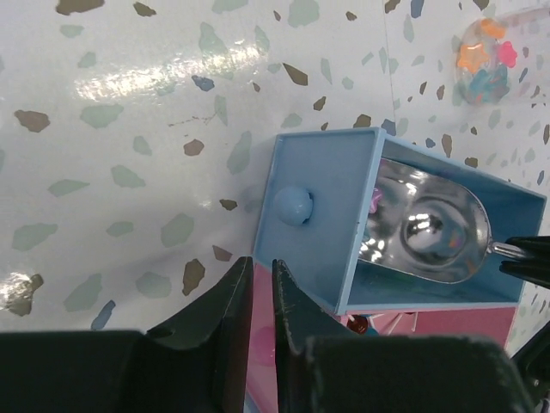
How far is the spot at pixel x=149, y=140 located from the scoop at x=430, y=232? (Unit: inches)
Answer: 6.2
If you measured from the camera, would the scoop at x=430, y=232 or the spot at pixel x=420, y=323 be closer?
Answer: scoop at x=430, y=232
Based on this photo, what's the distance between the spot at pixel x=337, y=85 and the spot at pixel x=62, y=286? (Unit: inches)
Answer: 7.1
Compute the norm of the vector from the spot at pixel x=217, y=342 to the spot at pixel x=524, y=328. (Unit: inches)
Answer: 19.1
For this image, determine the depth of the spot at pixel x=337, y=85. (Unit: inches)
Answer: 7.9
